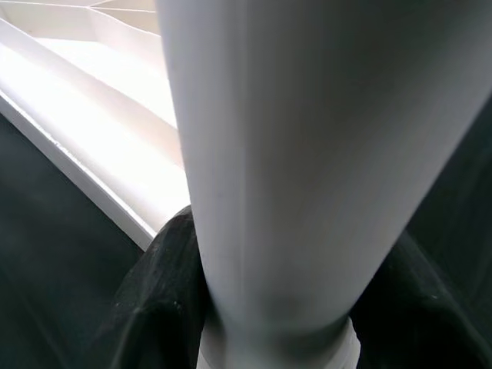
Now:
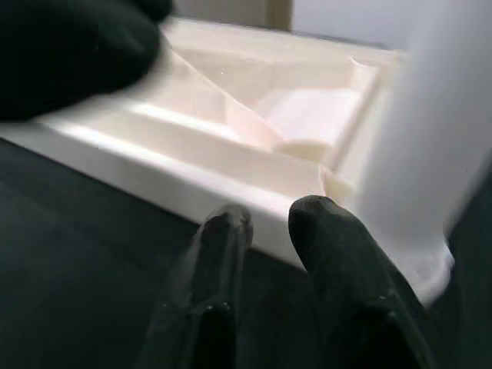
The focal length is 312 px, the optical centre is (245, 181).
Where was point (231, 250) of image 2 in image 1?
on the gripper
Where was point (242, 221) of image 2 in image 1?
on the gripper
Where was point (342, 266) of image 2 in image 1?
on the gripper
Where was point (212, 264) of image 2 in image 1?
on the gripper
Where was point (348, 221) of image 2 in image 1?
on the gripper
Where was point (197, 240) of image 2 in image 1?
on the gripper
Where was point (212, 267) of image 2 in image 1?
on the gripper
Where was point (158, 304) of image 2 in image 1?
on the gripper
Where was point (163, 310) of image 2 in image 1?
on the gripper
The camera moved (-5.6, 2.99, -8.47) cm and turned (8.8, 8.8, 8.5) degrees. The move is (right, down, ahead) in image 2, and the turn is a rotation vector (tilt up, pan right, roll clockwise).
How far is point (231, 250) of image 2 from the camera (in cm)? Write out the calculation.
In image 1: it moves with the camera, so can't triangulate
Depth by eye ≈ 7.0 cm
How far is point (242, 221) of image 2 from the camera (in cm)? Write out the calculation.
In image 1: it moves with the camera, so can't triangulate
Depth by eye ≈ 8.4 cm
